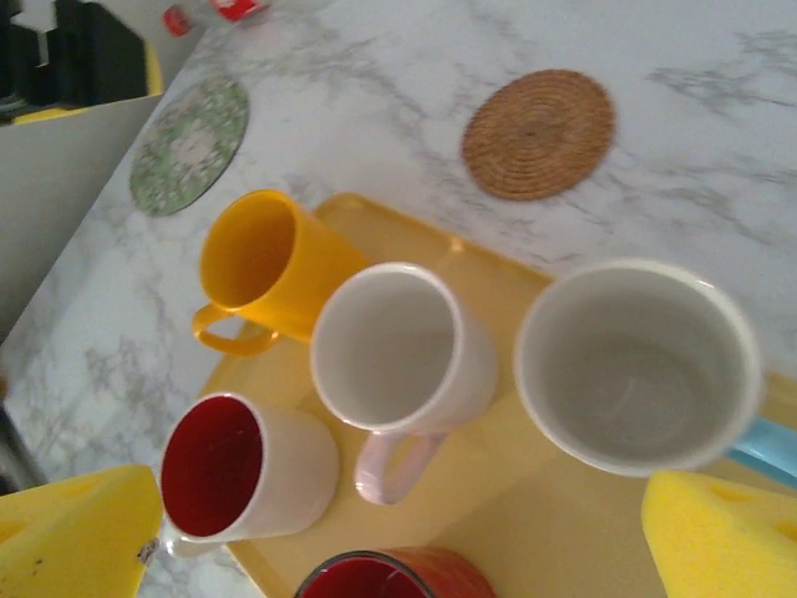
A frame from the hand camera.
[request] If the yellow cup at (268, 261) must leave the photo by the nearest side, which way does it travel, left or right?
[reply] Left.
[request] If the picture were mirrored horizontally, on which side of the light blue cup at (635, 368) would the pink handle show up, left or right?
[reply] Right.
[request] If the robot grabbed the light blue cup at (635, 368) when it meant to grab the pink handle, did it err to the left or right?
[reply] Right.
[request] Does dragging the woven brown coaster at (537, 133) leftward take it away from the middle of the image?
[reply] No.
